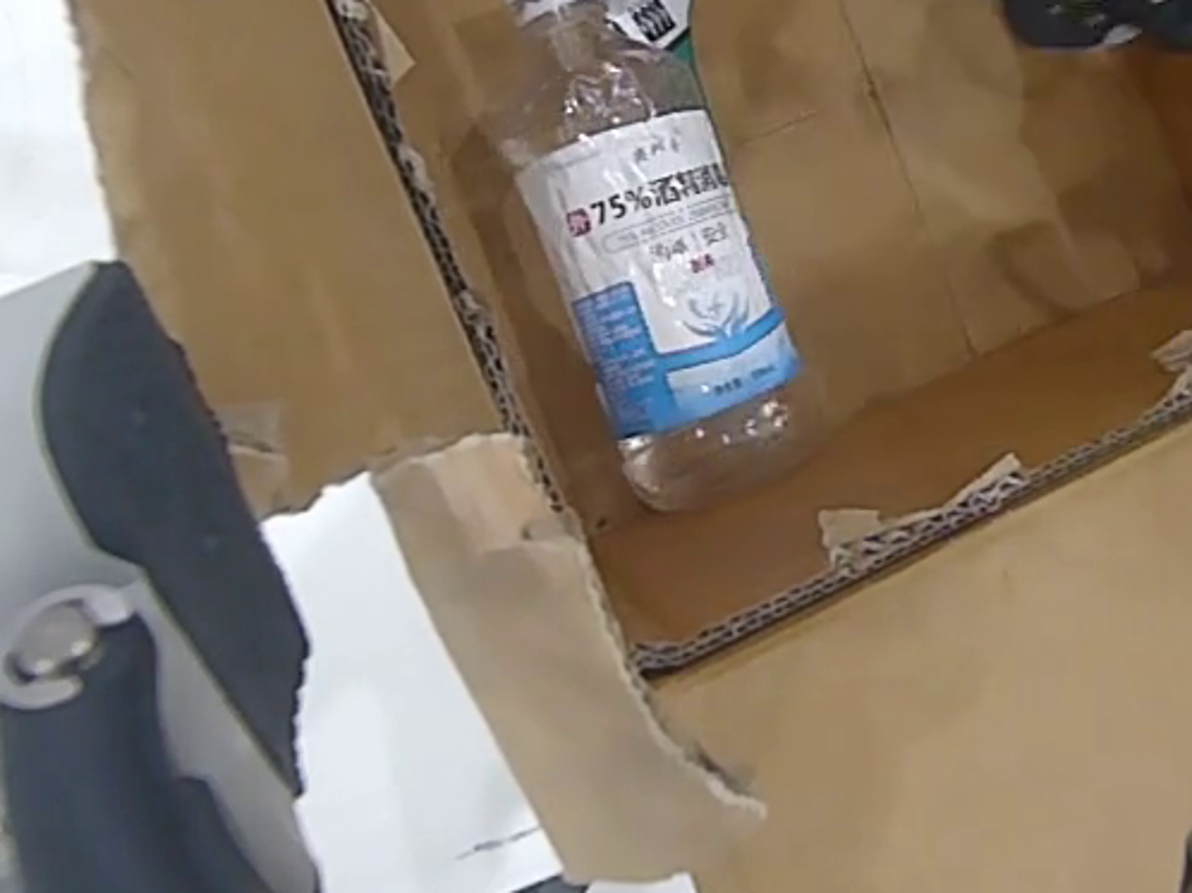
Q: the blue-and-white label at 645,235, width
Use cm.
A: 5.9 cm.
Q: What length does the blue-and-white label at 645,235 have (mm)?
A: 91 mm.
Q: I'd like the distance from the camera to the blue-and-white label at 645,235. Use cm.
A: 34.7 cm.
